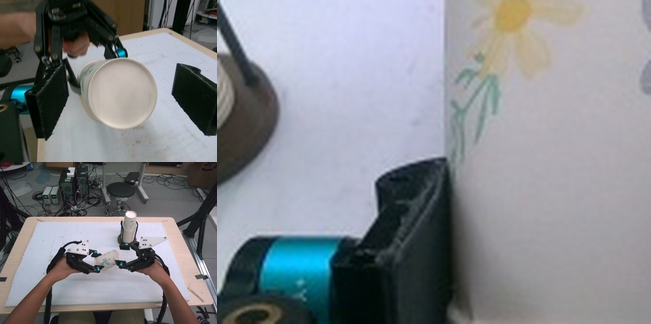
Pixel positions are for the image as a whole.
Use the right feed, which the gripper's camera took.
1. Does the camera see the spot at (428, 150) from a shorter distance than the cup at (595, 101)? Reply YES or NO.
NO.
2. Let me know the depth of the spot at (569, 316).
It's 8.9 centimeters away.
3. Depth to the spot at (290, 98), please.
Maybe 37.2 centimeters.
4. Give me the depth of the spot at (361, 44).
I'd say 39.8 centimeters.
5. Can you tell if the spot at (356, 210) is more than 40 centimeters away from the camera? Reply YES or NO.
NO.
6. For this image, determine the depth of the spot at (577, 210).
It's roughly 9.0 centimeters from the lens.
